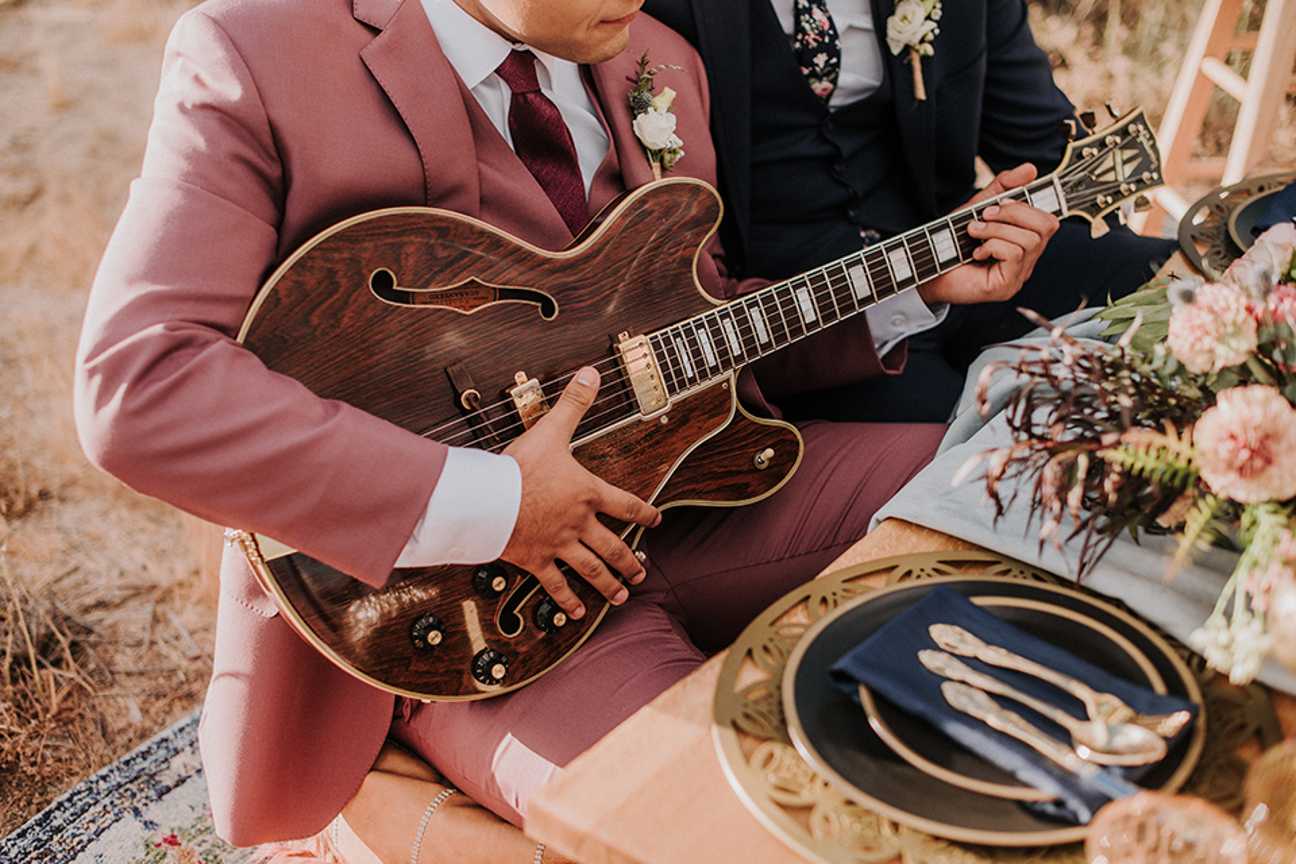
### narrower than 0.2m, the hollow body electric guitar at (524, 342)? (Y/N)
N

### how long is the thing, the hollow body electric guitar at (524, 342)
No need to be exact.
0.96m

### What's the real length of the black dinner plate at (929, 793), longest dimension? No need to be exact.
0.28m

